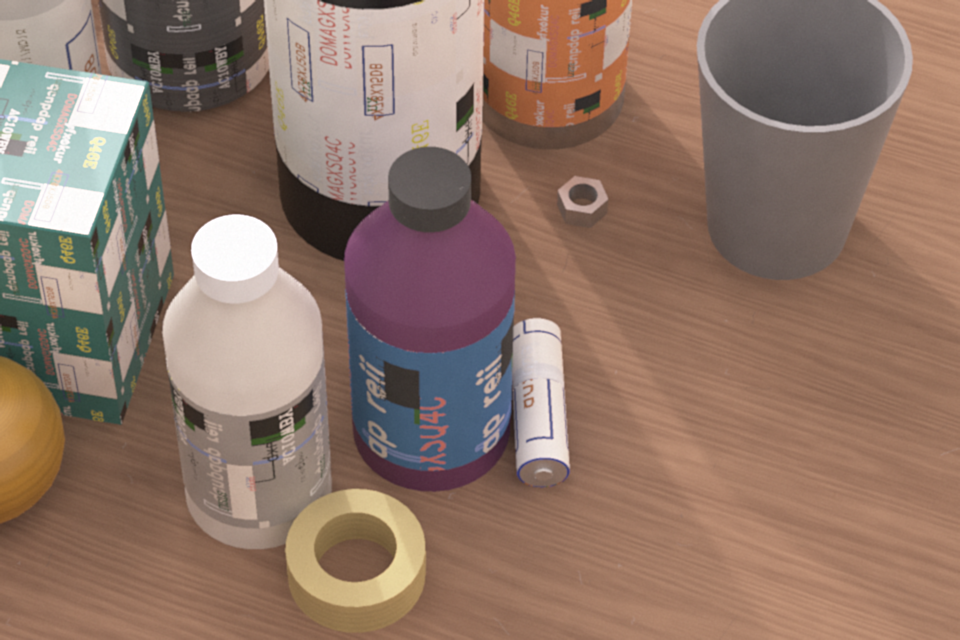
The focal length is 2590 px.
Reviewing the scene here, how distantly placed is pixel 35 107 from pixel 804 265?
0.33 meters

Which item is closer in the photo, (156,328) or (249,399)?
(249,399)

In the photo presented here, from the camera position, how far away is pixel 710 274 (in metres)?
1.11

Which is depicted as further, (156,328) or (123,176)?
(156,328)

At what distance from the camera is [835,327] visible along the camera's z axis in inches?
42.92

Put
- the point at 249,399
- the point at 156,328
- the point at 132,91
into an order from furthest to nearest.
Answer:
1. the point at 156,328
2. the point at 132,91
3. the point at 249,399

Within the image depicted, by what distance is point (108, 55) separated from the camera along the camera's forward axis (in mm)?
1157

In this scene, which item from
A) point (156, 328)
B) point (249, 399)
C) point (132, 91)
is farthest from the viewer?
point (156, 328)

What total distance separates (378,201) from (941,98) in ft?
0.90

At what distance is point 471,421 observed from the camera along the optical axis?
100.6 centimetres

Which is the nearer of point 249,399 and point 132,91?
point 249,399

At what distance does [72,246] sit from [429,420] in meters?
0.15

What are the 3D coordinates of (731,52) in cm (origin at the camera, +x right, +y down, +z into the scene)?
(10.4, -11.1, 107.6)

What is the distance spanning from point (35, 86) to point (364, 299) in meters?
0.16

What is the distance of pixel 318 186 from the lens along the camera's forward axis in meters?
1.08

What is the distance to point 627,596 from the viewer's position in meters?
1.01

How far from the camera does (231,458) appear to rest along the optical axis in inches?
38.23

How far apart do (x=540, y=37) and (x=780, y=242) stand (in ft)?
0.44

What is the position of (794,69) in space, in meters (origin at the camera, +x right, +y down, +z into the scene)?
(0.133, -0.106, 1.096)

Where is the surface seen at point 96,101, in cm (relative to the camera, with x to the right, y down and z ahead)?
(-14.8, -8.4, 100.1)

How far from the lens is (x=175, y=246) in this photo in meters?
1.11

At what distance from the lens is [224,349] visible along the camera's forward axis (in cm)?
93.0

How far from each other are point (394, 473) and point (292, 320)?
0.12m
